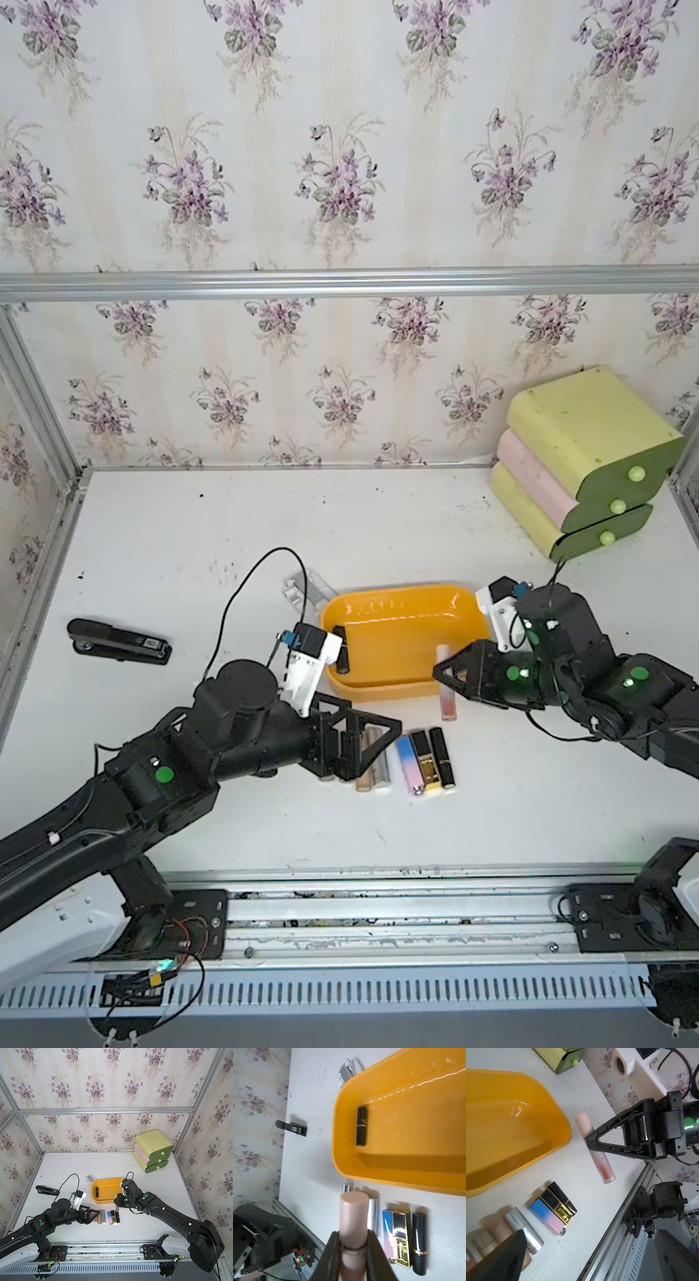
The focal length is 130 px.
What lateral offset do the fingertips have to make up to be aligned with the orange-yellow storage box seen at 492,1074? (in meters) Tell me briefly.
Answer: Approximately 0.170 m left.
Align with the pale pink lipstick tube seen at 603,1163: left or right? Answer in a sentence.
Answer: I'd say right.
Is the pale pink lipstick tube seen at 603,1163 still farther away than 0.049 m along the line the tool tip is pointing? Yes or no?
Answer: Yes.
how far do I still have to push forward to be even with the orange-yellow storage box seen at 492,1074
(in meters) Tell me briefly.
Answer: Estimated 0.192 m.
how far is the orange-yellow storage box seen at 492,1074 off the gripper line vertically in the hand cam
(in meters) Tell me briefly.
Answer: 0.113 m up.
